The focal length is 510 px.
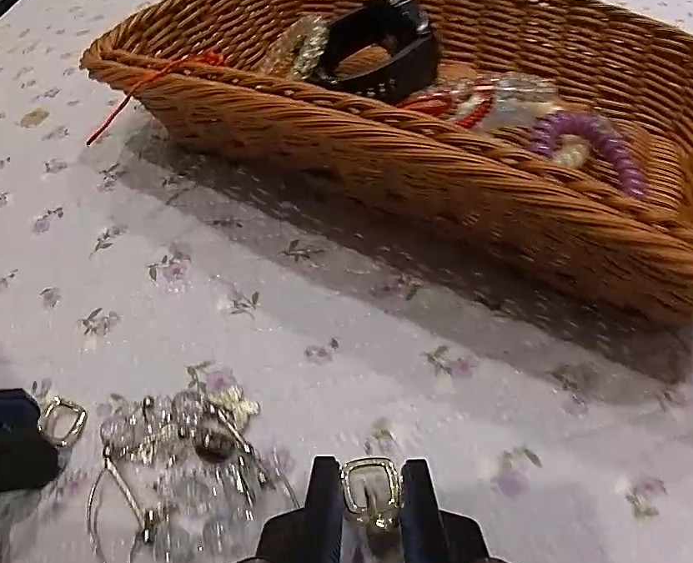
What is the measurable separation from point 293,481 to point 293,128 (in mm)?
98

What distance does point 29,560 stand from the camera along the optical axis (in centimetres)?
10.5

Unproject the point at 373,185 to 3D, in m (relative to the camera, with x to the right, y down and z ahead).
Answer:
(0.009, -0.033, 0.173)

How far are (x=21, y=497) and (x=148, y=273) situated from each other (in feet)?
0.294

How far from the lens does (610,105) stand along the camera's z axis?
234mm

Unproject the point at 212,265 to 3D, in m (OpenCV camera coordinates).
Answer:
(-0.048, -0.006, 0.178)

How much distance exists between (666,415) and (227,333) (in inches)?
5.58

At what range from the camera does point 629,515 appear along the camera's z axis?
113 millimetres

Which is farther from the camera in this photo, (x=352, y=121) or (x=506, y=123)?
(x=506, y=123)

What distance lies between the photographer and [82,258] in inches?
7.17

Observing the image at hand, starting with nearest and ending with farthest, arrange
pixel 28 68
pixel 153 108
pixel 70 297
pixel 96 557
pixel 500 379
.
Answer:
pixel 96 557 < pixel 500 379 < pixel 70 297 < pixel 153 108 < pixel 28 68

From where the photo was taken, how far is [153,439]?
0.133 meters

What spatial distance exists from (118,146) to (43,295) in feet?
0.307

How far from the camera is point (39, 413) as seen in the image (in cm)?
13.1

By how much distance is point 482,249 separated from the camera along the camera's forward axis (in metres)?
0.177

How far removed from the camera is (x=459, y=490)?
0.404ft

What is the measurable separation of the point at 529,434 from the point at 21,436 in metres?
0.141

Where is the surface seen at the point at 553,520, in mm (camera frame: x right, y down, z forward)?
(54, 61, 115)

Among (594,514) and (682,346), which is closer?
(594,514)

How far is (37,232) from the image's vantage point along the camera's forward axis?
19.2 centimetres

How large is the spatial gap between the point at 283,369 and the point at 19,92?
298mm

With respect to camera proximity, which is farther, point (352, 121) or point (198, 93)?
point (198, 93)

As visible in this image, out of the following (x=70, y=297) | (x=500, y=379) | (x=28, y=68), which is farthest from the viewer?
(x=28, y=68)
